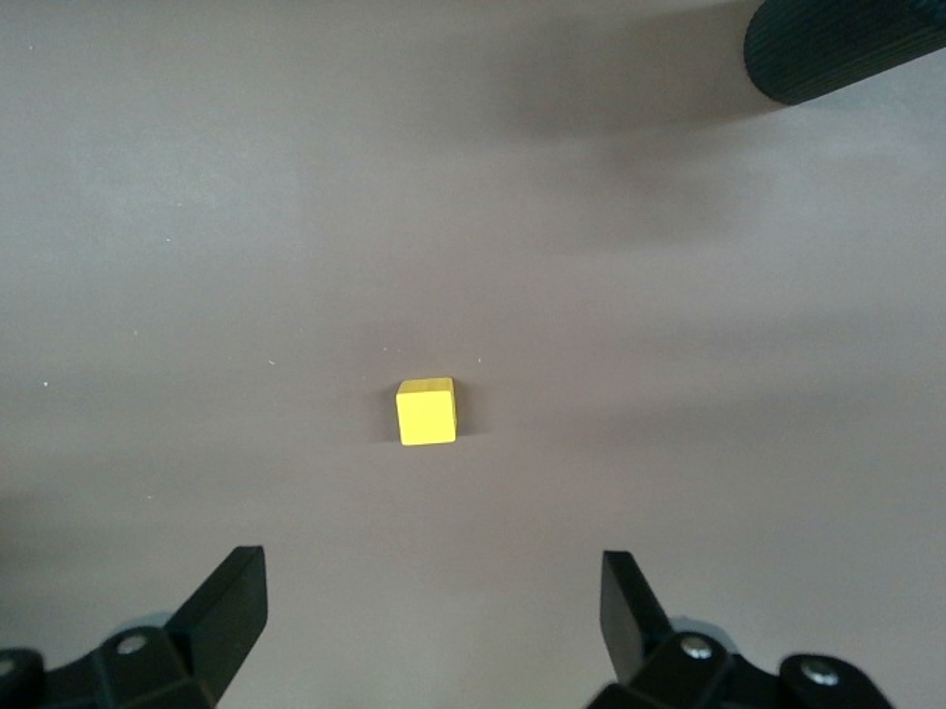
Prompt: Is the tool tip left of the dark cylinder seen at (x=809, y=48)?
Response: yep

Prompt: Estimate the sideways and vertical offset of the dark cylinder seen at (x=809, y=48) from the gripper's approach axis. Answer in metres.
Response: You'd move 0.252m right and 0.252m up.

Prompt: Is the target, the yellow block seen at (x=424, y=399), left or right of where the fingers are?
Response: Left.

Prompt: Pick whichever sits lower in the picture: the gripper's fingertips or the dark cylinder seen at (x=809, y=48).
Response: In the picture, the gripper's fingertips appear lower than the dark cylinder seen at (x=809, y=48).

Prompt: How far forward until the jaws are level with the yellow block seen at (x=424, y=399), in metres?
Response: The yellow block seen at (x=424, y=399): 0.343m.

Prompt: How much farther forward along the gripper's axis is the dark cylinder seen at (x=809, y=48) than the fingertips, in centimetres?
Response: Estimated 27.1cm.

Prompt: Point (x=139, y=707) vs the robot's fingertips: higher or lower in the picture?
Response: In the picture, point (x=139, y=707) appears lower than the robot's fingertips.

